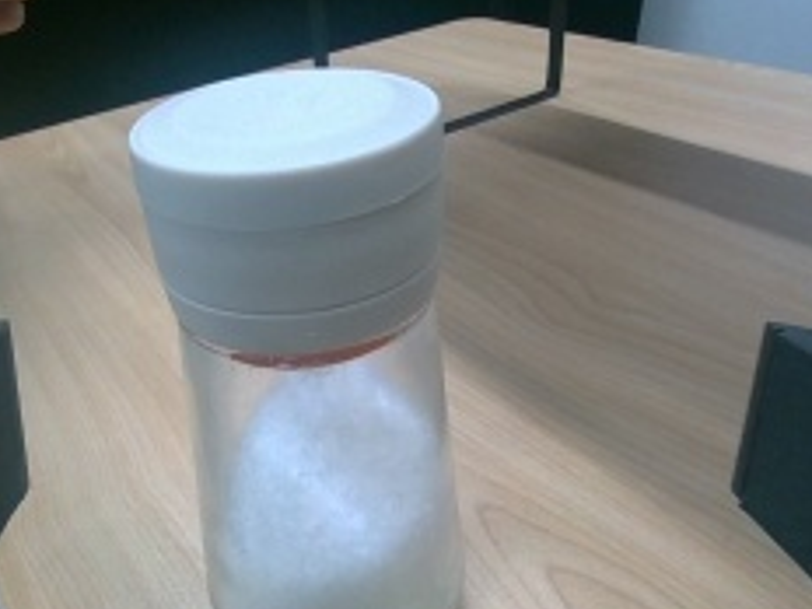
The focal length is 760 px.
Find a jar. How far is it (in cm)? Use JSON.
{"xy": [288, 159], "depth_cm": 12.0}
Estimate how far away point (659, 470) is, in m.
0.24
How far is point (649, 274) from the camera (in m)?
0.34
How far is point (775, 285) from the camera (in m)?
0.32
